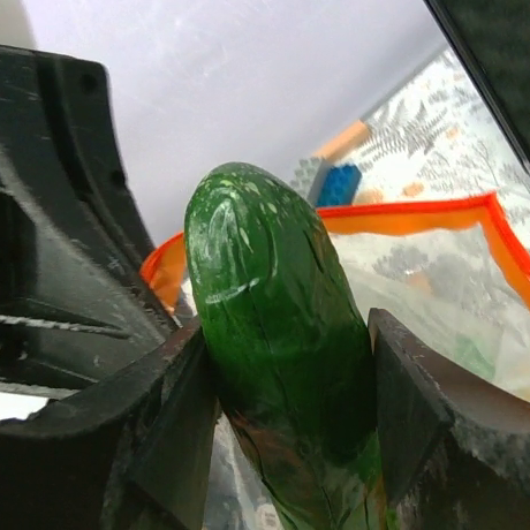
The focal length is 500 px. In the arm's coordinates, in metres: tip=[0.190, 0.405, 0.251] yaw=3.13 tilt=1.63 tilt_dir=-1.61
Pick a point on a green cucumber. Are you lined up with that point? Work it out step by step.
Green cucumber: at (278, 311)
Going straight down, the gripper lands at: (295, 320)
Gap right in the image ≈ 0.014 m (as if seen from straight overhead; perspective puts the point's pixel left of the landing spot)
Gap up in the image ≈ -0.023 m
Image right, in the arm's axes = (cos(yaw), sin(yaw)) = (cos(3.13), sin(3.13)) = (-1.000, 0.012)
Image up, in the arm's axes = (-sin(yaw), cos(yaw)) = (-0.012, -1.000)
Move = gap right × image right + gap up × image up = 0.014 × (-1.000, 0.012) + (-0.023) × (-0.012, -1.000) = (-0.014, 0.023) m
Goal = tip + move = (0.190, 0.405) + (-0.014, 0.023) = (0.176, 0.428) m
Length of the move = √((-0.014)² + 0.023²) = 0.027 m
Lined up (within 0.02 m)? 0.027 ≥ 0.02, so no
